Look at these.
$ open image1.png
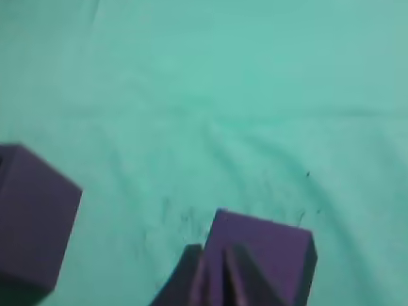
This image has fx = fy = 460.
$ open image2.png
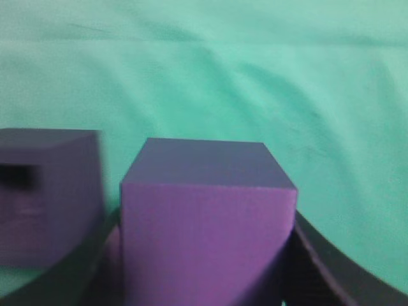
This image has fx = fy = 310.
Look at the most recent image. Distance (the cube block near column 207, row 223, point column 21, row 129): 0.218 metres
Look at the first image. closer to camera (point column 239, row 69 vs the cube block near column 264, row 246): the cube block near column 264, row 246
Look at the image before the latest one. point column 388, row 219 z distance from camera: 0.289 metres
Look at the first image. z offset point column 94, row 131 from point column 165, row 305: 0.300 metres
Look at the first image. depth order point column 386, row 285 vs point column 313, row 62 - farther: point column 313, row 62
